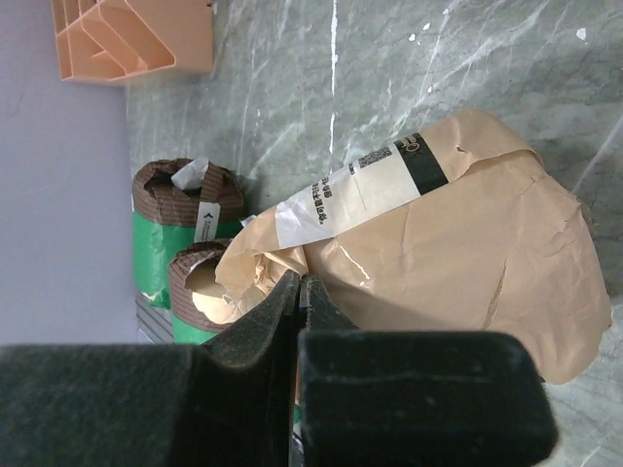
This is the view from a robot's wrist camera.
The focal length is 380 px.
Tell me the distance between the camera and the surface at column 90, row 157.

The surface at column 90, row 157 sits about 64.5 centimetres away.

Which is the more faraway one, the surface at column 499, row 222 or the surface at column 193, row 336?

I'd go with the surface at column 193, row 336.

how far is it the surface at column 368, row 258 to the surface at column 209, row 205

Estimated: 23.9 centimetres.

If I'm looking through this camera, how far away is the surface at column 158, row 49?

About 45.0 centimetres.

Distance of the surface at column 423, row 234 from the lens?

Somewhere near 14.0 centimetres.

